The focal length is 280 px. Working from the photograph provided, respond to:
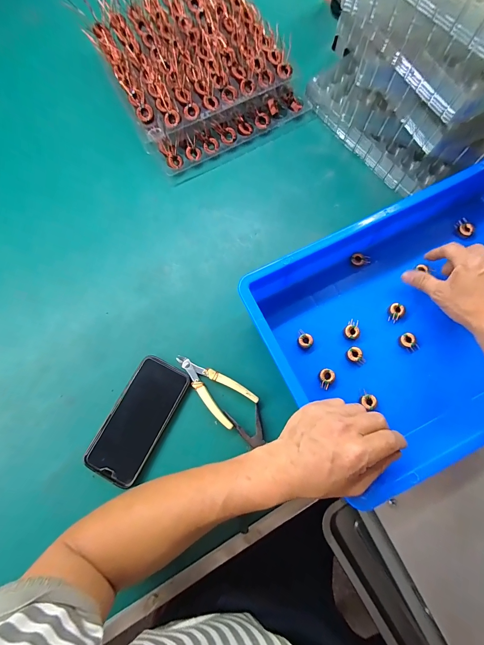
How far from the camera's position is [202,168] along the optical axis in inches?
18.72

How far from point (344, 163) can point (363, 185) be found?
0.169ft

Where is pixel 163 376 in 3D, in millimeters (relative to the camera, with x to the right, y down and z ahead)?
(-110, 76, 388)

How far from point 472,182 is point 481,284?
0.174 meters

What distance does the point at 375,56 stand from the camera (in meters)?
0.377

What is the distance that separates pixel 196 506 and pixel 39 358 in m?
0.310

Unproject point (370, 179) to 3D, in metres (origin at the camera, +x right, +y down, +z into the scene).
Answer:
(0.218, -0.243, 0.469)

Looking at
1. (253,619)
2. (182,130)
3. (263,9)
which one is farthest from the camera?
(263,9)

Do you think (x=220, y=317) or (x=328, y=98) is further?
(x=328, y=98)

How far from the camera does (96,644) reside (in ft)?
0.716

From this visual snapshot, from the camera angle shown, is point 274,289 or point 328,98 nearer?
point 274,289

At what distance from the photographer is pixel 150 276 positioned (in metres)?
0.424

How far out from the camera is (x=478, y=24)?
277 millimetres

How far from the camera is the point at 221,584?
1.286 ft

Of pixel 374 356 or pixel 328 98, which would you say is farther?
pixel 328 98

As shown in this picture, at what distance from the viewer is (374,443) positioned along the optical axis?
10.00 inches

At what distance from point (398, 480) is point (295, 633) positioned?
30.8cm

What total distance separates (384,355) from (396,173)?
0.296m

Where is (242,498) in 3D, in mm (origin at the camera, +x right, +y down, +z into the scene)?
(1, 174, 274)

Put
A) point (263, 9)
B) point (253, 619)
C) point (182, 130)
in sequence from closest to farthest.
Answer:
1. point (253, 619)
2. point (182, 130)
3. point (263, 9)

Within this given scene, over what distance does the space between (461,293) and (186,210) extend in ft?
1.343

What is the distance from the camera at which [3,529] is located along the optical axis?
35.3 cm

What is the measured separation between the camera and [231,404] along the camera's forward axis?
0.380 m
